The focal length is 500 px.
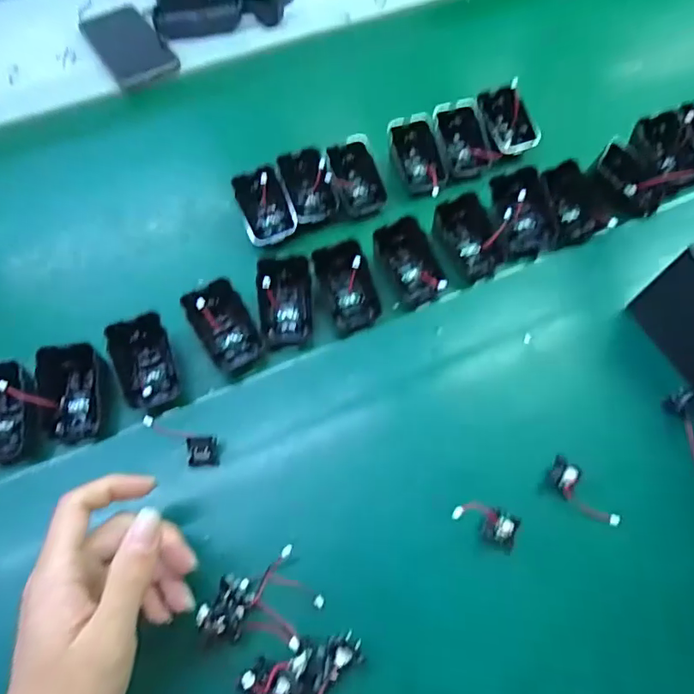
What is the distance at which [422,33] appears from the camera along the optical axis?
31.98 inches

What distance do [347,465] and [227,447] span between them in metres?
0.09

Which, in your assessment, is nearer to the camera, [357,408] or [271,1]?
[357,408]

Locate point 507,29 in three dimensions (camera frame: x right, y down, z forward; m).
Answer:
(0.267, -0.530, 0.810)

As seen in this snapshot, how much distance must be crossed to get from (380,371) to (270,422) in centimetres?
9.4

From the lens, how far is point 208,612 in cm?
30.8

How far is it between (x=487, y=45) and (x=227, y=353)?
29.60 inches

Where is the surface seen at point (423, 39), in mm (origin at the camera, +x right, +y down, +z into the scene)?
(129, -522, 818)

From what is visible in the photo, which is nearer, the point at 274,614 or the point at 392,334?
the point at 274,614

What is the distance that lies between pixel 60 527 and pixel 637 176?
1.722 ft

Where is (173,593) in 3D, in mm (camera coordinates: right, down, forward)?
(-103, 145, 306)

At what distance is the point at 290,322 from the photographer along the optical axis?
16.00 inches

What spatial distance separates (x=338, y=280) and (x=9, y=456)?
0.28 m

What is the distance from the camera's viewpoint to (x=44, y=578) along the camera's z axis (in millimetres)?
255

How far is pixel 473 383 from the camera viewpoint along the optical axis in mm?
393

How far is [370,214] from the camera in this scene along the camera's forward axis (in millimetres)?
475

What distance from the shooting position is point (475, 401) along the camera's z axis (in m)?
0.39

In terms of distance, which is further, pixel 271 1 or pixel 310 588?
pixel 271 1

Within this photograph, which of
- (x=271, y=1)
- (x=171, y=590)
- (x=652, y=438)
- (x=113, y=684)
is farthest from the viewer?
(x=271, y=1)

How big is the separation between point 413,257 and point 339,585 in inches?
10.24

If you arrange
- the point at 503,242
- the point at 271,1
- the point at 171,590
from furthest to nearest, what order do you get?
1. the point at 271,1
2. the point at 503,242
3. the point at 171,590

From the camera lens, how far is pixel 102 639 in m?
0.24

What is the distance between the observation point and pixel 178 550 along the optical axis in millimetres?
303
